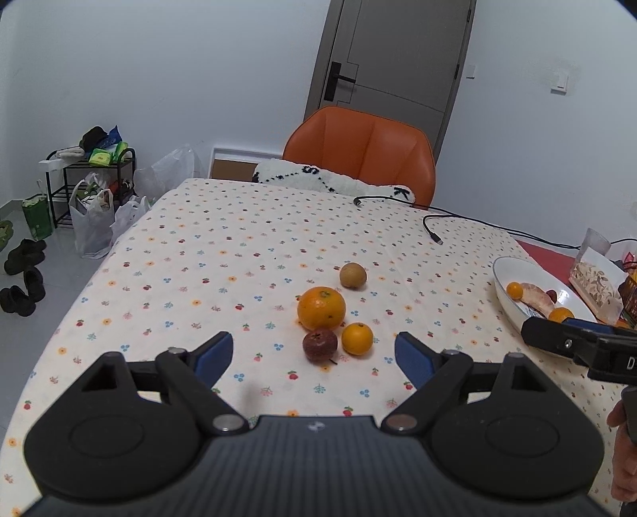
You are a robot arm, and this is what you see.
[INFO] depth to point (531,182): 986 millimeters.
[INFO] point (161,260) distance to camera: 276 millimeters.
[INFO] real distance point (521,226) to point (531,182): 197 millimeters.
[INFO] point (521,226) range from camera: 1051 millimeters.
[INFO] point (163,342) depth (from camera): 196 millimeters.
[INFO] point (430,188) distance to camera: 817 millimeters.
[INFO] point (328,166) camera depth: 917 millimeters.
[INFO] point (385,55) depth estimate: 1355 millimeters.
